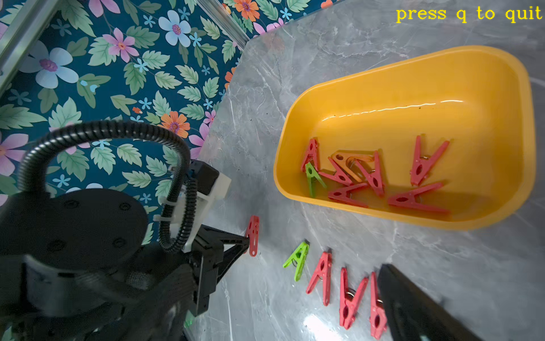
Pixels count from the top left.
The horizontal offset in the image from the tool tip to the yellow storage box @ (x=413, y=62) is 0.143 metres right.
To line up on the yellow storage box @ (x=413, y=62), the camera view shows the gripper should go up.
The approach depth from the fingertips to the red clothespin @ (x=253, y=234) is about 0.150 metres.
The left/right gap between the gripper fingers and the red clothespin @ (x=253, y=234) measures 0.042 metres left.
